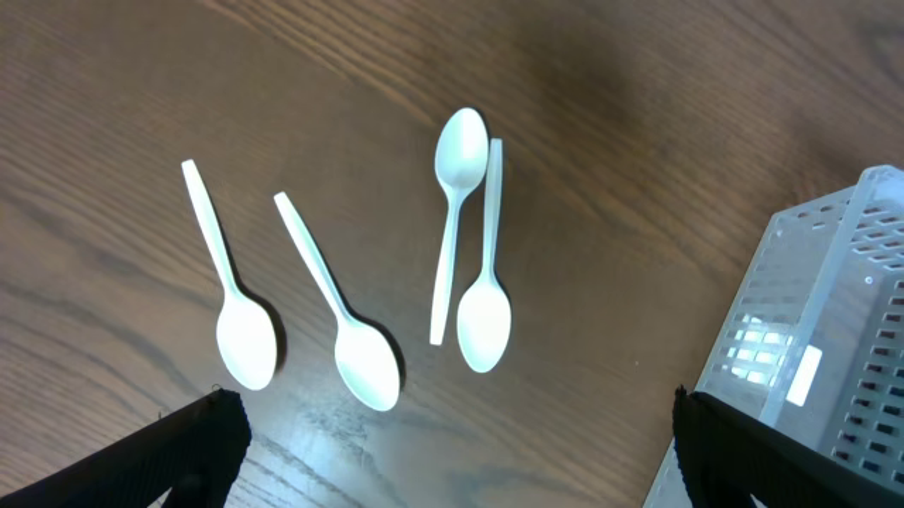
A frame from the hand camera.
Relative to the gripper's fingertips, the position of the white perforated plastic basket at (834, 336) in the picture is higher.
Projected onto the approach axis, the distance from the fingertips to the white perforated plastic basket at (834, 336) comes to 21.2 cm.
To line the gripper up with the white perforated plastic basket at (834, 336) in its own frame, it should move 28.8 cm right and 13.5 cm down.
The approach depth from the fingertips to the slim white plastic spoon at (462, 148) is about 25.6 cm.
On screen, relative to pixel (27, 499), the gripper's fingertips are higher.
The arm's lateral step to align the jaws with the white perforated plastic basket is 28.8 cm right.
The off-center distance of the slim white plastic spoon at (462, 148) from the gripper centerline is 0.5 cm right.
